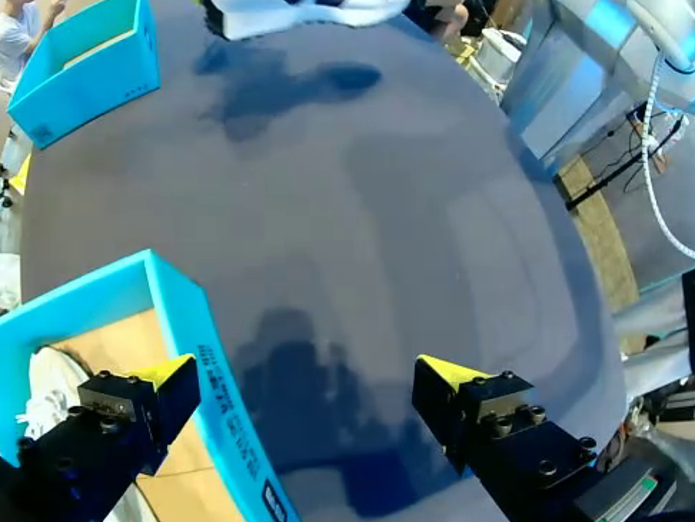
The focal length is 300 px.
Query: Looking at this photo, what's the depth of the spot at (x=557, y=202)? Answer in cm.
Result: 48.2 centimeters
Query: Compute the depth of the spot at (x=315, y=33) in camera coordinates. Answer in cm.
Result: 52.6 centimeters
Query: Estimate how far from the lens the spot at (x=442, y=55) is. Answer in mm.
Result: 569 millimeters
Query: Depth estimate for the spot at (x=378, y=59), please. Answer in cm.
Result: 52.0 centimeters
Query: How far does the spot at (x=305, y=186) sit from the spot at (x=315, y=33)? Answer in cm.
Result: 41.7 centimeters
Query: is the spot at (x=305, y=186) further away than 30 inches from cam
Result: No
